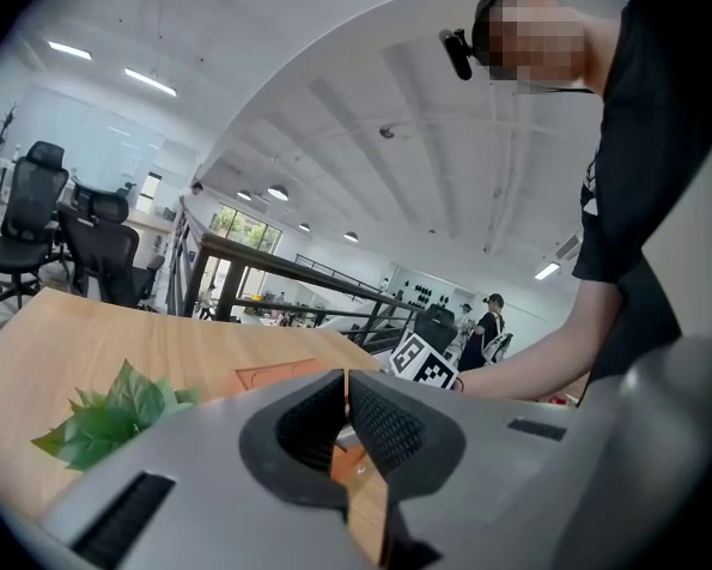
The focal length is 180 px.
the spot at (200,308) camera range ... 4.99 metres
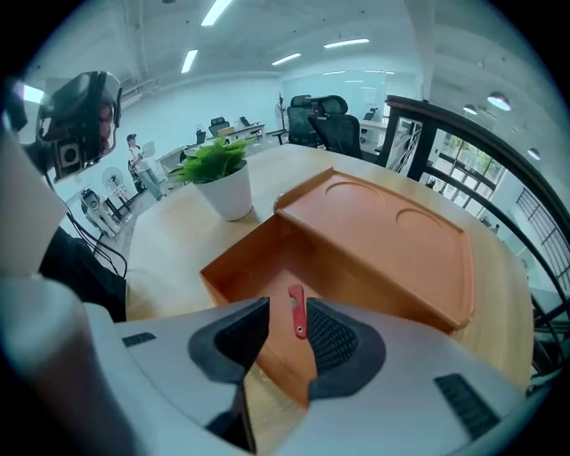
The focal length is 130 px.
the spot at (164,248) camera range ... 0.25 metres
